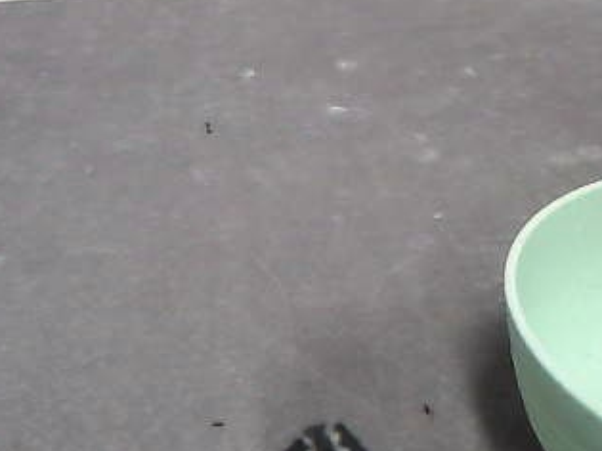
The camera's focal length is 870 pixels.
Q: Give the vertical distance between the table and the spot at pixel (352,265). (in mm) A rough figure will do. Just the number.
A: 0
